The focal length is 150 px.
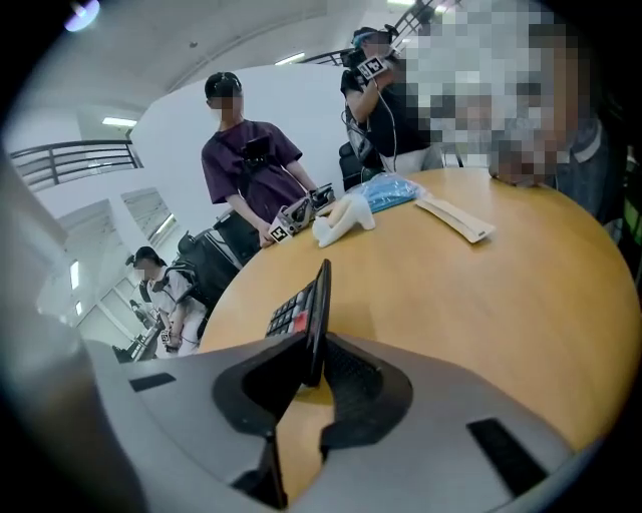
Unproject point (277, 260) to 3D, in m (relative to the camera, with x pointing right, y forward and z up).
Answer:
(-0.127, 0.432, -0.011)

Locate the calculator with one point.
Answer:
(304, 306)

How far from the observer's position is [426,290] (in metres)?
0.150

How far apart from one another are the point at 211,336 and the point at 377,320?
1.112 feet

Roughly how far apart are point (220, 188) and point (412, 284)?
0.810m

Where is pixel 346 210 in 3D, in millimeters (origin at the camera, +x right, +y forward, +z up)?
(55, 314, 97)

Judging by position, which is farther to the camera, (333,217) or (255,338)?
(333,217)

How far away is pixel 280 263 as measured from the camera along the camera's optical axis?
1.331 ft

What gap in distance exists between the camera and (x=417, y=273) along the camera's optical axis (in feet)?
0.573

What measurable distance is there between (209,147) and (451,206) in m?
0.962

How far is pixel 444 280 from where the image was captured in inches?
5.76

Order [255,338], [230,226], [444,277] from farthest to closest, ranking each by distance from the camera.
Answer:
[230,226] → [255,338] → [444,277]

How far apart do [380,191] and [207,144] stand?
2.767 ft

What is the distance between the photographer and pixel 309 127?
1.682 meters

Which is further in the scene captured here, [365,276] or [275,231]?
[275,231]

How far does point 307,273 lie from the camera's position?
29.9cm

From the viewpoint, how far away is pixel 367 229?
329 mm

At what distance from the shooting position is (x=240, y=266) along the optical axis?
1.845 metres
